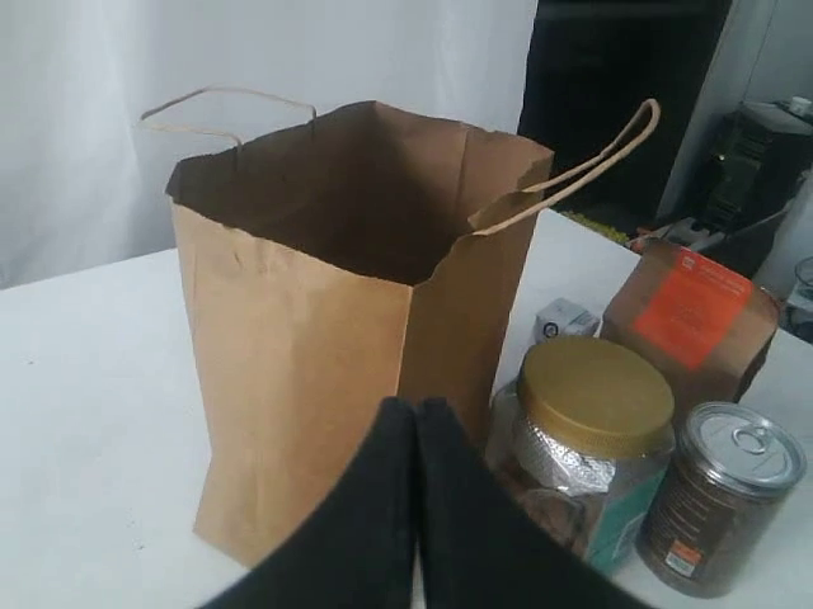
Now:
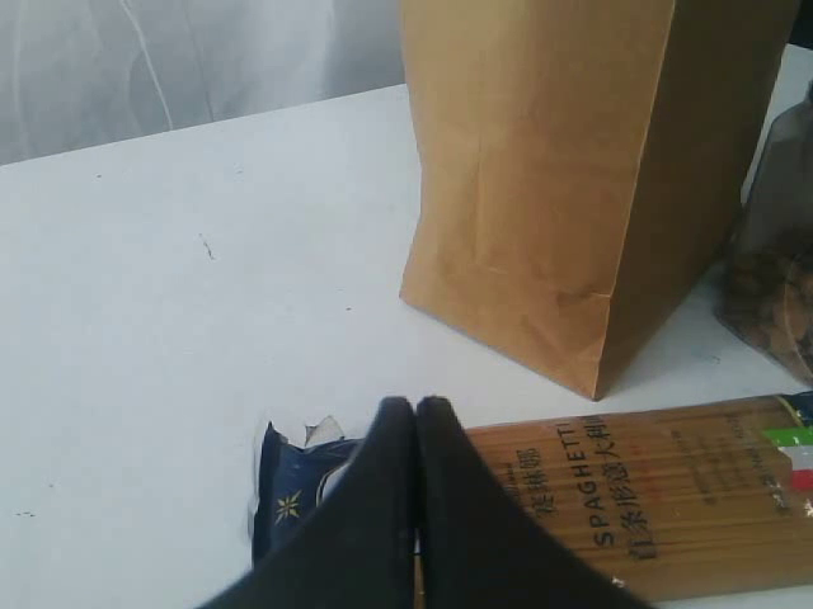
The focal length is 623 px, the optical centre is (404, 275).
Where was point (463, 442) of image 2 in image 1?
on the gripper
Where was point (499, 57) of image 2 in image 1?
[268, 408]
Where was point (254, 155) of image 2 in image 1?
[45, 338]
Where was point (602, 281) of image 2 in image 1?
hidden
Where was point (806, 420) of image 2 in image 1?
out of view
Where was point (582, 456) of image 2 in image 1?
out of view
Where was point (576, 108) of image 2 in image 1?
[329, 454]
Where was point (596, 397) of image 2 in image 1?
out of view
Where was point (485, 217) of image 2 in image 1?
[264, 505]
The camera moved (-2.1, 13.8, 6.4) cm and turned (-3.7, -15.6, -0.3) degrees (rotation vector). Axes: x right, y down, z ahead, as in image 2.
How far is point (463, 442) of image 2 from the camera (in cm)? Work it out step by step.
Match in image 1: it moves with the camera, so can't triangulate
Estimated depth ≈ 9.7 cm
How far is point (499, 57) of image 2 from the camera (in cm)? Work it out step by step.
Match in image 1: (268, 408)
Lens distortion: small
Corrected for the turn = (268, 408) rotated by (3.7, 15.6, 0.3) degrees = (440, 364)
Shift in y = 364 - 57 = 307 px
Pixels from centre = 364 - 275 = 89 px
Depth = (focal length * move down - pixels from centre * move ahead) / shift = (623 * 13.8 - 89 * 6.4) / 307 = (8597.4 - 569.6) / 307 = 8027.8 / 307 = 26.1 cm
